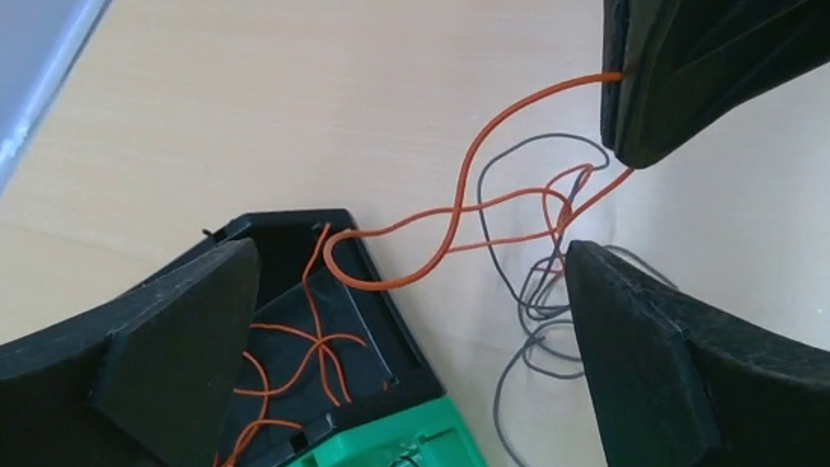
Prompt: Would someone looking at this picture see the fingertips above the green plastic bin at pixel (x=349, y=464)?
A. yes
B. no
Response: A.

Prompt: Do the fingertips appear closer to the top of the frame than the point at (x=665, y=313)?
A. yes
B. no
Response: A.

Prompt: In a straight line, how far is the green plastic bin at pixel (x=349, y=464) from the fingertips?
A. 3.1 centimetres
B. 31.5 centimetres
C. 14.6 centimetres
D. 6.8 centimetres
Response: C.

